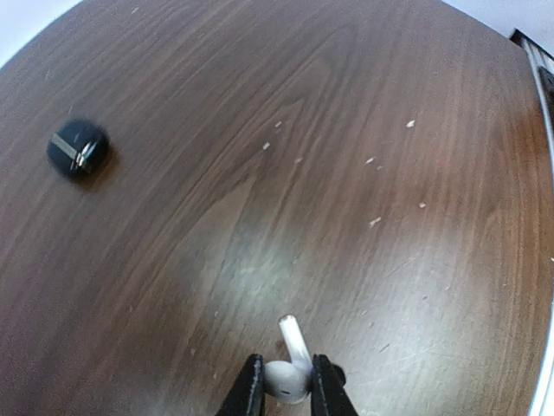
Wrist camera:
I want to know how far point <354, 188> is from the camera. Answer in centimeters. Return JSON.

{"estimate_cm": 19.4}

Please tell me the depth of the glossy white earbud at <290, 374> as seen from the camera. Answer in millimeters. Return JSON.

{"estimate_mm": 78}

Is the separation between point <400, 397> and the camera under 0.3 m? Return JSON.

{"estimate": true}

